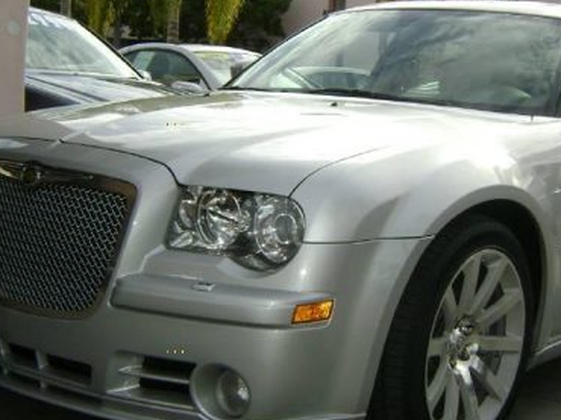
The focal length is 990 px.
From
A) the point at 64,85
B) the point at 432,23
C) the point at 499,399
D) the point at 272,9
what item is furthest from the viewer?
the point at 272,9

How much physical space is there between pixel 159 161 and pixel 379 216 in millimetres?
642

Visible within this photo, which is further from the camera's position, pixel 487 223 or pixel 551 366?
pixel 551 366

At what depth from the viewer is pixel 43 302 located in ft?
9.50

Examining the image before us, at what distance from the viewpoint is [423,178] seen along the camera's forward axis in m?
2.86

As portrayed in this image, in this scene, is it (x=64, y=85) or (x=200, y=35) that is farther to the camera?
(x=200, y=35)

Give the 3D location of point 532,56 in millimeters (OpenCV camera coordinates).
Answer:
(1004, -610, 3852)

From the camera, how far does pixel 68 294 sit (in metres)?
2.84

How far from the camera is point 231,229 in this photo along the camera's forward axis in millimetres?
2702

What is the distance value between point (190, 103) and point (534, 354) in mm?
1540

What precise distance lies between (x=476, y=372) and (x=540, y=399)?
0.82 m

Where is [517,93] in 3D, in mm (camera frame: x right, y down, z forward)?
(908, -447, 3715)

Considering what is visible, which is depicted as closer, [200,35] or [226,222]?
[226,222]

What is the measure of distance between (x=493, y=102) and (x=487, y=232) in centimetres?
80

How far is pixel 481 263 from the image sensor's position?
3.13 meters

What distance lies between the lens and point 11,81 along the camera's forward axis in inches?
209

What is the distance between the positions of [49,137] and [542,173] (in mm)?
1628

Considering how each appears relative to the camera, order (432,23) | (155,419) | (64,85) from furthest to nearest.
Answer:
(64,85) → (432,23) → (155,419)

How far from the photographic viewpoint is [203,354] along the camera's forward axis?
262cm

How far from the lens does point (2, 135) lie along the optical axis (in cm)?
329

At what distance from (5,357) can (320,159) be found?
112 centimetres

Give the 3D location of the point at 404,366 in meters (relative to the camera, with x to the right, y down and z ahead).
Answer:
(0.35, 0.45, 2.81)

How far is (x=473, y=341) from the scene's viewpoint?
3195 mm
